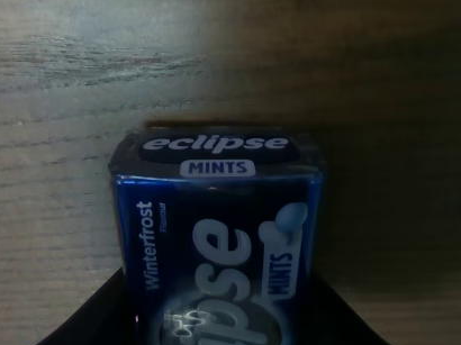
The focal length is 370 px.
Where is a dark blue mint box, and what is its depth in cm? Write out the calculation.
Location: (217, 185)
Endpoints: (120, 238), (314, 238)
Apparent span = 314 - 120 = 194 px
Real span ≈ 3.5 cm
Distance = focal length × real span / apparent span = 370 × 3.5 / 194 = 6.7 cm
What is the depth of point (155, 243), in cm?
6.5
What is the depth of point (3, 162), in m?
0.087
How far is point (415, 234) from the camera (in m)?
0.094
